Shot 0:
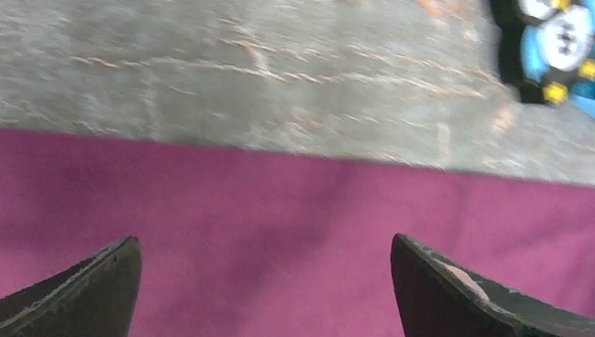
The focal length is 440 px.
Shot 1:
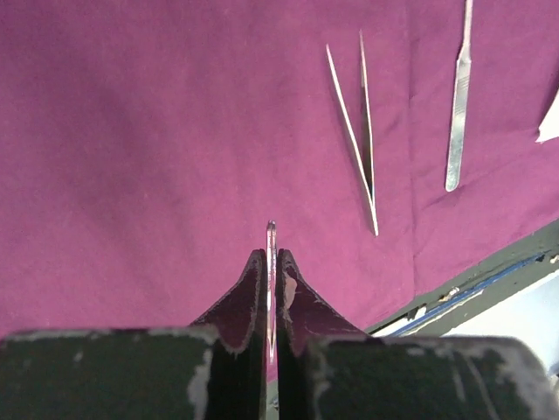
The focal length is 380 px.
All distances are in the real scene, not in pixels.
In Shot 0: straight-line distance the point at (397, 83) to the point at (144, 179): 11.9 centimeters
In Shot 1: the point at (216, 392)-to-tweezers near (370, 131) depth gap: 16.4 centimeters
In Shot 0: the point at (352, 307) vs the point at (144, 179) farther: the point at (352, 307)
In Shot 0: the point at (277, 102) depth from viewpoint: 18.0 centimeters
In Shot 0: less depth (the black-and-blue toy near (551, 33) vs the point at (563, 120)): the black-and-blue toy near (551, 33)
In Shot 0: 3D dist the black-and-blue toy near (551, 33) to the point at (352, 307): 15.8 centimeters
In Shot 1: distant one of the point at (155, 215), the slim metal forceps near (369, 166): the slim metal forceps near (369, 166)
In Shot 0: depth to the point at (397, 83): 20.3 centimeters
